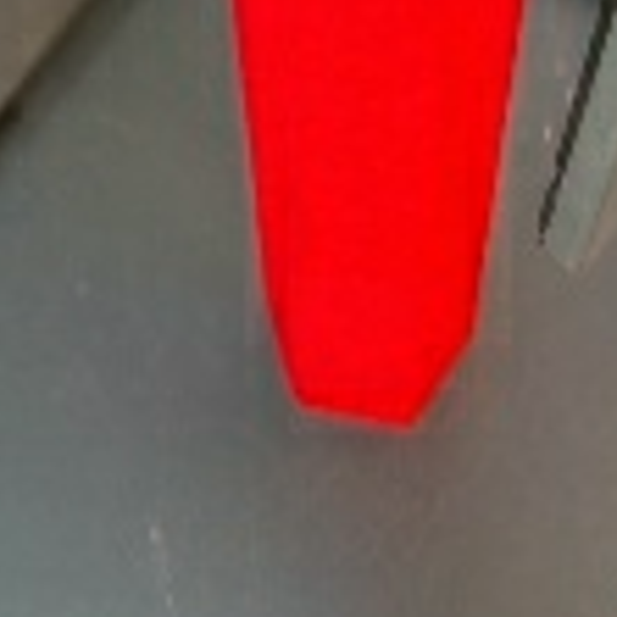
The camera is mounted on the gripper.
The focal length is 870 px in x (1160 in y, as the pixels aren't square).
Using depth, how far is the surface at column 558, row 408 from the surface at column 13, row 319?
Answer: 13.0 cm
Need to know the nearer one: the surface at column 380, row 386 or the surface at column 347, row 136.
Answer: the surface at column 347, row 136
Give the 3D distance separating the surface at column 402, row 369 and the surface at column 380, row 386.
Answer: 0.8 cm
